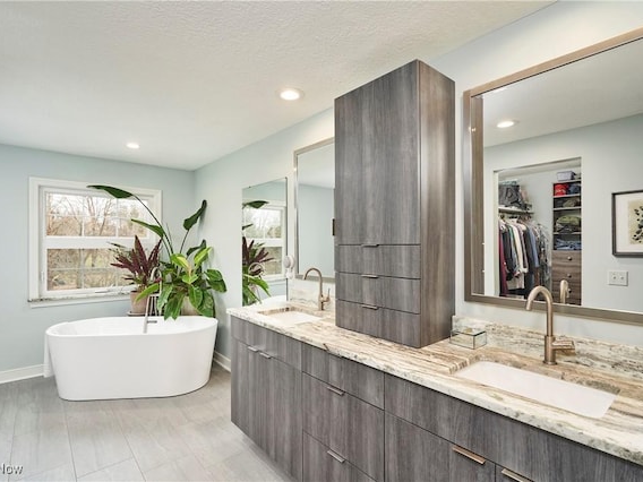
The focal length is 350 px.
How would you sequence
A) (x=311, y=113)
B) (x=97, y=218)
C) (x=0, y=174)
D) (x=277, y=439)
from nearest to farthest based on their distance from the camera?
(x=277, y=439) < (x=311, y=113) < (x=0, y=174) < (x=97, y=218)

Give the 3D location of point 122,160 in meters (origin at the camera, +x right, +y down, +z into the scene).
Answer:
(-2.41, -0.98, 4.27)

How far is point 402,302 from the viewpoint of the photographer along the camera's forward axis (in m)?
1.73

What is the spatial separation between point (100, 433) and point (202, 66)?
2.69 meters

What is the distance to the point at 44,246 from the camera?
12.7 ft

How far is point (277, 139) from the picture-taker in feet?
10.7

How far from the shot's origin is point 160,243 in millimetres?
4281

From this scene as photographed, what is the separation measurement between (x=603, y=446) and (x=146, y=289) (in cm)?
397

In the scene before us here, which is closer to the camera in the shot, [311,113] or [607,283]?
[607,283]

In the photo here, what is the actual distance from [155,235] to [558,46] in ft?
14.7

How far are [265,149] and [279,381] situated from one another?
222 cm

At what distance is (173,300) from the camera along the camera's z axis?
3.85 m

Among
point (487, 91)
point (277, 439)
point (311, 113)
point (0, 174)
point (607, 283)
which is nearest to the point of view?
point (607, 283)

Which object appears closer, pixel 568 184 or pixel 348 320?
pixel 568 184

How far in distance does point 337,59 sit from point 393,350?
62.3 inches

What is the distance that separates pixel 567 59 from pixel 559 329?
1150 mm

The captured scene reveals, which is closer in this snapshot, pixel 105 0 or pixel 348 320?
pixel 105 0

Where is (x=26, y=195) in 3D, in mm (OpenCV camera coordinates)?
(-3130, -486, 3735)

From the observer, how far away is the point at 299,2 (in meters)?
1.51

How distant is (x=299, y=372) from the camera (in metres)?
1.93

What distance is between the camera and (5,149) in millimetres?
3618

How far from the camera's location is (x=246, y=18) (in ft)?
5.29

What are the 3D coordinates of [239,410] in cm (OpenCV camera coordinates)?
(-59, 121, 251)
